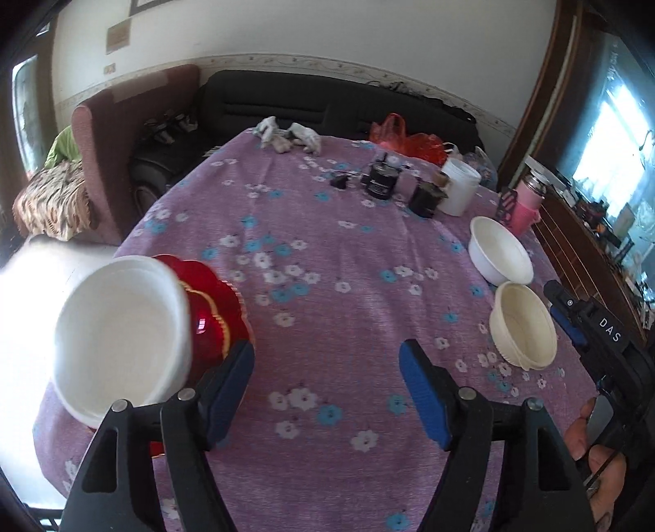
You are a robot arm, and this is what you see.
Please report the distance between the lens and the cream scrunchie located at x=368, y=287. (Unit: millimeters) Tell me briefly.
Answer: I can't find the cream scrunchie in this picture.
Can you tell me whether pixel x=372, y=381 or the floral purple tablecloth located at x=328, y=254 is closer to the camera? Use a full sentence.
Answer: Comparing how far pixel x=372, y=381 and the floral purple tablecloth located at x=328, y=254 are from the camera, the nearer is pixel x=372, y=381.
